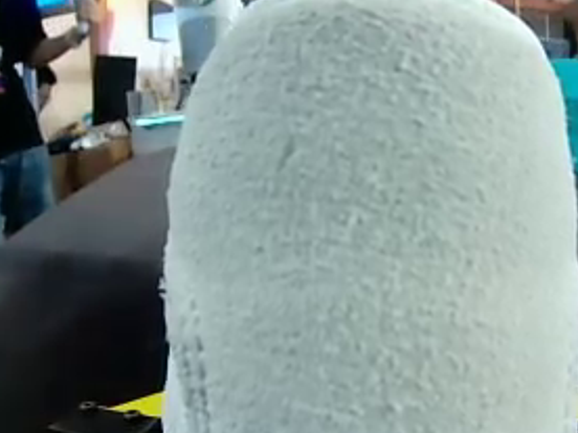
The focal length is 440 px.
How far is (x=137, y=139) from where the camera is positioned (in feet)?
4.45

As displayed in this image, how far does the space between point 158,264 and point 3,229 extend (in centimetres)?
95.3

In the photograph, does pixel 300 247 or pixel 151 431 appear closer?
pixel 300 247

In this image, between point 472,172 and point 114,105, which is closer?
point 472,172

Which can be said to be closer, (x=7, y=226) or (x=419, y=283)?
(x=419, y=283)

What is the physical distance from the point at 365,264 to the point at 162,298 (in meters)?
0.23

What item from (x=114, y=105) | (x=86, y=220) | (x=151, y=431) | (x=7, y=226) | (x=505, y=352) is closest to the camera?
(x=505, y=352)

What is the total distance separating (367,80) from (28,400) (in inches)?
7.95

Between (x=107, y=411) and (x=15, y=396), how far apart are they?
131mm

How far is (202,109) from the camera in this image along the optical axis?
61mm

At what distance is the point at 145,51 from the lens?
4.61 meters

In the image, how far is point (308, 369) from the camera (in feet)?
0.16

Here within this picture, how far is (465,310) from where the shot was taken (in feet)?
0.15

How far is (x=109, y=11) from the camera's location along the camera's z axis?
13.481 feet

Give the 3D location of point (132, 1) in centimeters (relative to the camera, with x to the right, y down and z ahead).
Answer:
(-184.6, -238.0, 432.9)

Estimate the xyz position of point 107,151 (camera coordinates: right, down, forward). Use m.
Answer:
(-0.801, -0.280, 1.804)

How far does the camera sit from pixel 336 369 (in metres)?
0.05

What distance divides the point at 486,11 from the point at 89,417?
10.6 cm

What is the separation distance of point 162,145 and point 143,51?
3.86 metres

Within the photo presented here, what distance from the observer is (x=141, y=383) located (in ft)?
0.58

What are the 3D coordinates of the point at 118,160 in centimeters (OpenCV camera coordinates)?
(-76.2, -24.7, 184.1)

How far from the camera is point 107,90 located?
5.849 ft

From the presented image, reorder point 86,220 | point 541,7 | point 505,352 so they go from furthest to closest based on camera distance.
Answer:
point 541,7 → point 86,220 → point 505,352
